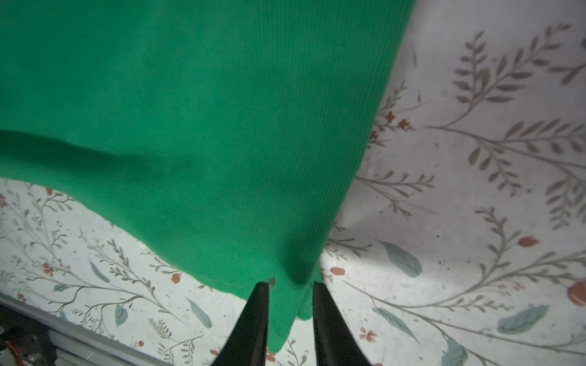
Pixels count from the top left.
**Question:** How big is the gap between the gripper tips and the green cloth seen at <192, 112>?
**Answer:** 93 millimeters

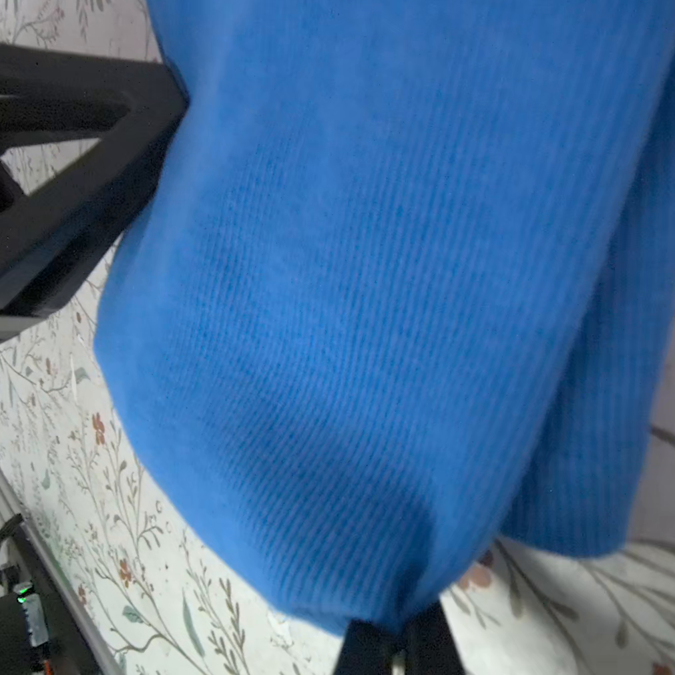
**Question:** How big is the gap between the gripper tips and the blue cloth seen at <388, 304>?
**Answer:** 58 millimeters

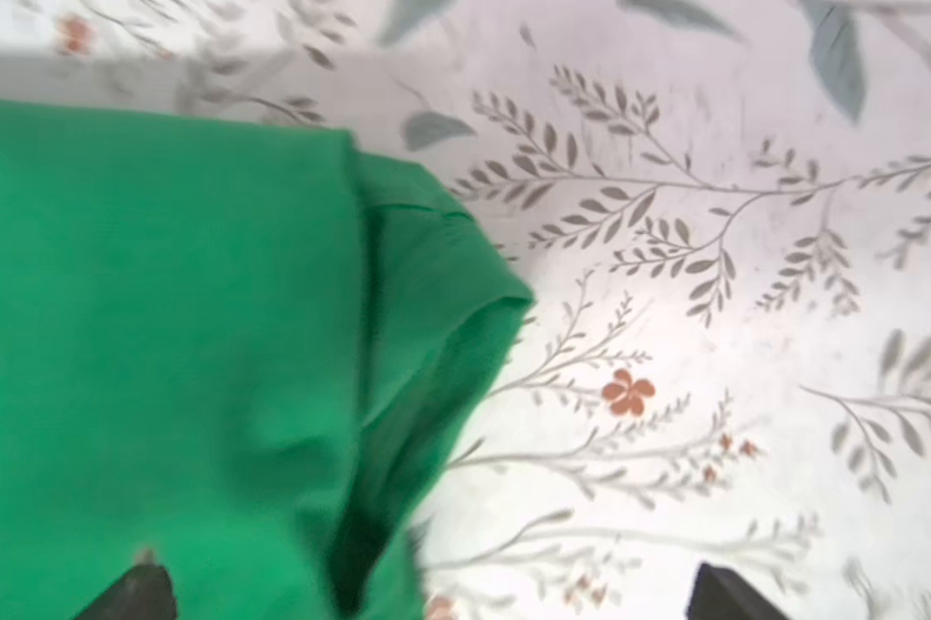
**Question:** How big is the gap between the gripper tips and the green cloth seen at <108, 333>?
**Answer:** 115 millimeters

